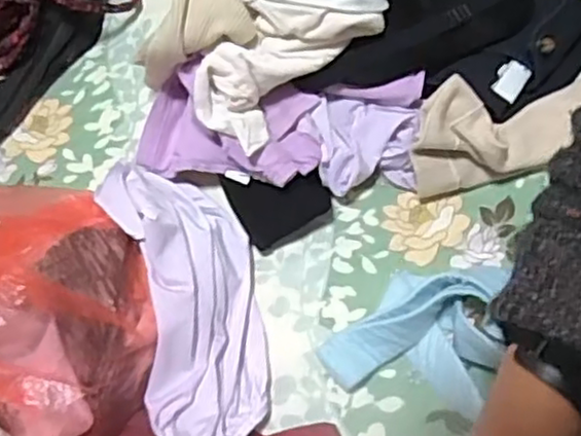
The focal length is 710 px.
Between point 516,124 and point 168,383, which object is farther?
point 516,124

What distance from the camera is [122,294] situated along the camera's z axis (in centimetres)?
49.7

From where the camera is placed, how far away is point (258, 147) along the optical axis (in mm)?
538

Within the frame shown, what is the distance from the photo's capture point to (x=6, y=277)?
42.2 centimetres

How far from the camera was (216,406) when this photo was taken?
0.51 metres

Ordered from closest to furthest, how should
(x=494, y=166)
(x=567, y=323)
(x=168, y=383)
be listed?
(x=567, y=323) < (x=168, y=383) < (x=494, y=166)

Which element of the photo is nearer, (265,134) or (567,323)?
(567,323)

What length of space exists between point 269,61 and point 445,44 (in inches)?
5.75

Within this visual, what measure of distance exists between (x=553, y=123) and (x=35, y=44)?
1.480ft

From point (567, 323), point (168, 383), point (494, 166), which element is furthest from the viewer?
point (494, 166)

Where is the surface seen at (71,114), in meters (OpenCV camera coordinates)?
(-0.193, -0.092, 0.622)

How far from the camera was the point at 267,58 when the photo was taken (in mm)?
534

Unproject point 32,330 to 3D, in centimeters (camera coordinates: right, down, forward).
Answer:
(-17.2, 7.3, 48.5)

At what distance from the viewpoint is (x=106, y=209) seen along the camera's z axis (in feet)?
1.72

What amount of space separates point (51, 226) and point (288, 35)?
22.0 cm

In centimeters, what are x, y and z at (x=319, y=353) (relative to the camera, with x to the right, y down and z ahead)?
(2.1, 9.6, 53.5)

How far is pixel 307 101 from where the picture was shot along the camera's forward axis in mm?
558

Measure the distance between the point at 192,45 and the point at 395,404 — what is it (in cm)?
30.1

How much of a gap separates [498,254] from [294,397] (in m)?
0.19

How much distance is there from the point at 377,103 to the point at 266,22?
4.39 inches

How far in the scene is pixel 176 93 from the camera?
581mm

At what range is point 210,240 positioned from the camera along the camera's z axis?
538 mm

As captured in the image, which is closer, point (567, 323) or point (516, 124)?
point (567, 323)
